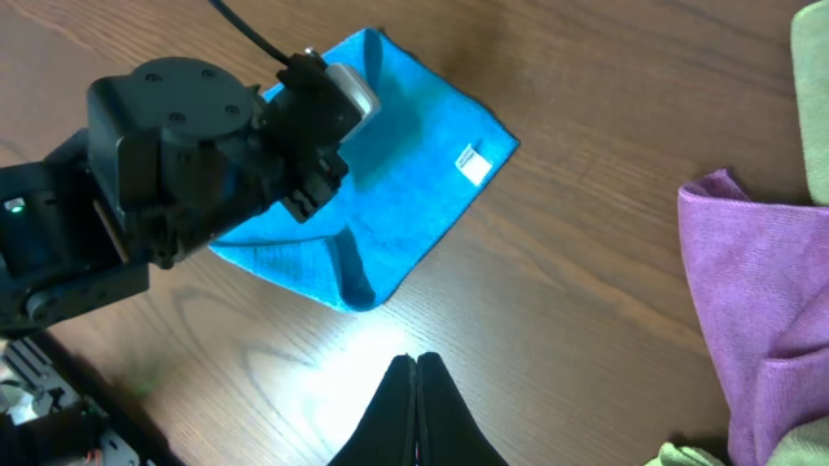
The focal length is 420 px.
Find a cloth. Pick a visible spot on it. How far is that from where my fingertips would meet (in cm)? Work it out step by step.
Where the fingertips would meet: pixel (409, 385), depth ~ 9.5 cm
Cloth: pixel (341, 258), depth ~ 40.6 cm
Forward = object depth - fingertip depth = 40.6 - 9.5 = 31.1 cm
Right of the fingertips ~ -6.6 cm
Down from the fingertips ~ -0.9 cm
Straight-line distance = sqrt(forward**2 + right**2 + down**2) = sqrt(31.1**2 + (-6.6)**2 + (-0.9)**2) = 31.8 cm
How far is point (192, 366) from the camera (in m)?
0.485
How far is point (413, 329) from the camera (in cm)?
38.6
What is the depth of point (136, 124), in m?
0.186
